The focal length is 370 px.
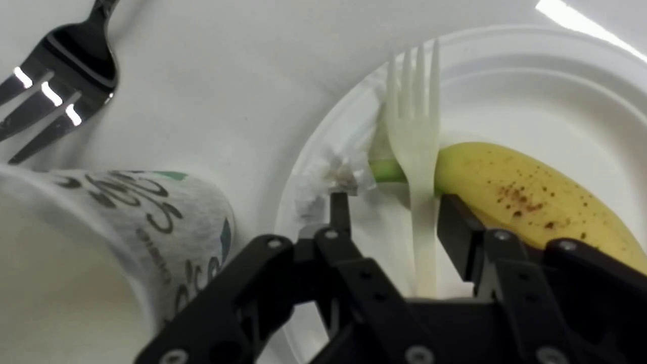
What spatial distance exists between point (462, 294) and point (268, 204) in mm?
119

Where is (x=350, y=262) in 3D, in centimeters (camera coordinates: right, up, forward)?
(0.7, -2.2, 10.4)

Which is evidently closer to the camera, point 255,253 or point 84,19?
point 255,253

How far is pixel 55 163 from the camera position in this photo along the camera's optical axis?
0.647 feet

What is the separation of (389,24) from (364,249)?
11.8 cm

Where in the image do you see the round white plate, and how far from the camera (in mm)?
(561, 60), 172 mm

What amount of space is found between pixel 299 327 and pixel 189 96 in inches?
5.28

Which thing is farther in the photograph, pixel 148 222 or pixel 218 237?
pixel 218 237

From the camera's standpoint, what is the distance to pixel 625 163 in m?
0.19

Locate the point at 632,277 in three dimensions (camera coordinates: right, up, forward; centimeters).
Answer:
(8.7, -2.7, 10.5)

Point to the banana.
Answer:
(535,197)

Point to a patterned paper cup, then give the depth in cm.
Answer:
(166, 217), 11.2 cm

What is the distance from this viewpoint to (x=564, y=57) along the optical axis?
17.1 centimetres

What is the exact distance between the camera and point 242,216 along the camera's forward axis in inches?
7.89

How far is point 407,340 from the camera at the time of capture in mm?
73

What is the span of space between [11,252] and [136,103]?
0.11 meters

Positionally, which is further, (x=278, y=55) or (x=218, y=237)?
(x=278, y=55)

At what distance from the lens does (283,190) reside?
182mm

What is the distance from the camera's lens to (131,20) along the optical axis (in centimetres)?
18.8

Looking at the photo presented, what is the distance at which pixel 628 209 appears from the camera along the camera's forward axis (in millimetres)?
197

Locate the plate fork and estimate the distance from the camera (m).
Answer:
(417, 137), 0.176 m
